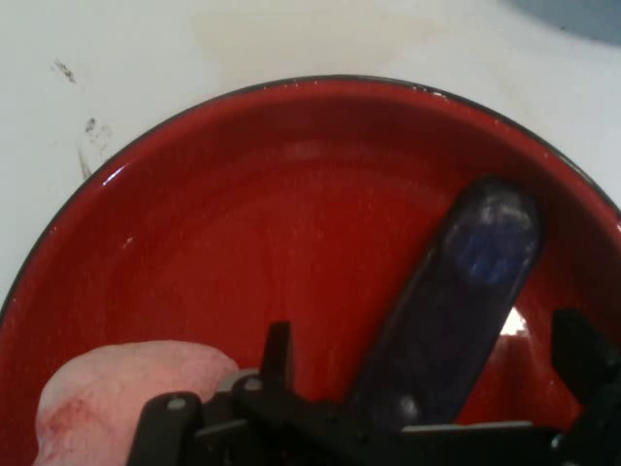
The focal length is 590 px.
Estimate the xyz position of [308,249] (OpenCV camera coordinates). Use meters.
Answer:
(-0.001, 0.007, 0.238)

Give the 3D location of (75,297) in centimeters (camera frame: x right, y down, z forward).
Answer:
(-9.2, 2.6, 23.1)

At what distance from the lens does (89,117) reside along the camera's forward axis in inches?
10.85

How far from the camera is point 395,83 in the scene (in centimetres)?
22.0

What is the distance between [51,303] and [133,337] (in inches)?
1.30

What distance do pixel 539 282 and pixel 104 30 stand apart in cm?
23.0

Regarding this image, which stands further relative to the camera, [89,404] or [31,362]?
[31,362]

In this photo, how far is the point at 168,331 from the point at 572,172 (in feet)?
0.536

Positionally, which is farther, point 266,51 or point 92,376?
point 266,51

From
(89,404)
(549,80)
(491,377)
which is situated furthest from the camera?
(549,80)

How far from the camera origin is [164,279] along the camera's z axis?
24.2 centimetres

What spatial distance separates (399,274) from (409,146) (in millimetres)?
51

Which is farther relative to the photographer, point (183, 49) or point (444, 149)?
point (183, 49)

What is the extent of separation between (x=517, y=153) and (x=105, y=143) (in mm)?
179

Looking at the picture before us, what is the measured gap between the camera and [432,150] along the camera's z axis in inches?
9.06

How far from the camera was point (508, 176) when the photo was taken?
0.720 feet

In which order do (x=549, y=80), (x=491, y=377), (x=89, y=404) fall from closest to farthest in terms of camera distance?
1. (x=89, y=404)
2. (x=491, y=377)
3. (x=549, y=80)

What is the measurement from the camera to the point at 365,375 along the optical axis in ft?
0.623

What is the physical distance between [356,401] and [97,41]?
212 millimetres

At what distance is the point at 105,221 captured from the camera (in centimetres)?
23.3

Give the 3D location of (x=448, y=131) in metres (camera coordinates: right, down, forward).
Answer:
(0.052, -0.038, 0.224)

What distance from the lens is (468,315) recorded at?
0.186 m

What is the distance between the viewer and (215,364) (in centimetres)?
19.3
